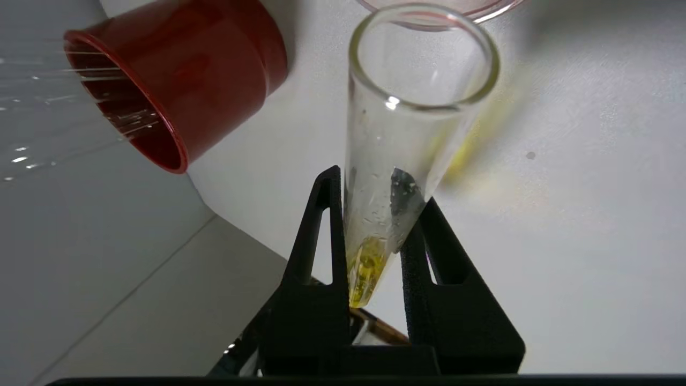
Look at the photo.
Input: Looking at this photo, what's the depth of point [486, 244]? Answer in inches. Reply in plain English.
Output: Close to 8.8 inches.
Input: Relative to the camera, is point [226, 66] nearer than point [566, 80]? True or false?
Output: False
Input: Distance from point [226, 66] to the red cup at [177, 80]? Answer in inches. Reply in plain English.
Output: It's about 1.1 inches.
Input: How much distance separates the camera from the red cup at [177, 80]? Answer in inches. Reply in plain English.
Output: Close to 6.3 inches.
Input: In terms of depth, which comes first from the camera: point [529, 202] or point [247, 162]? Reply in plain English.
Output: Point [529, 202], I think.
